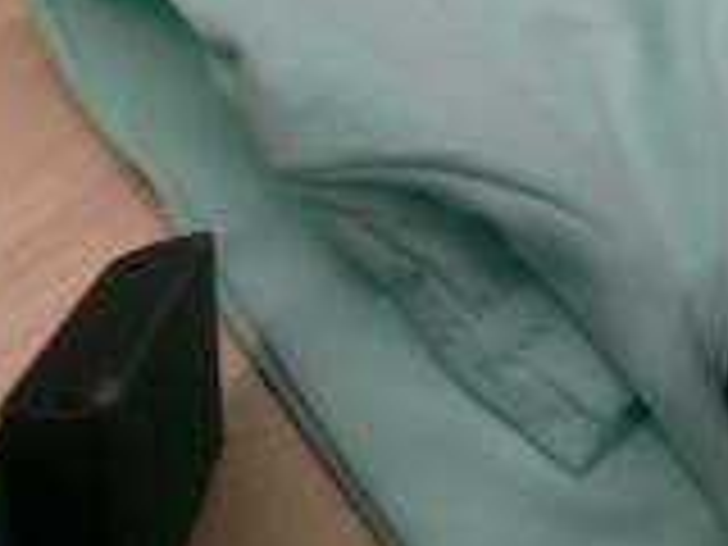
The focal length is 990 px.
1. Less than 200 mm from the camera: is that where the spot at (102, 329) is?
Yes
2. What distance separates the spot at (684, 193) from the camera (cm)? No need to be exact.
About 11 cm from the camera.
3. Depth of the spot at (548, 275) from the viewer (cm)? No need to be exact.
Roughly 10 cm.
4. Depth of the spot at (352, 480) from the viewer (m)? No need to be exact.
Looks like 0.10 m.
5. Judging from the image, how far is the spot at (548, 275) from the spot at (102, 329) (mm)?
~44 mm
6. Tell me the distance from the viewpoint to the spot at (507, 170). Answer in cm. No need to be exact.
10 cm from the camera.
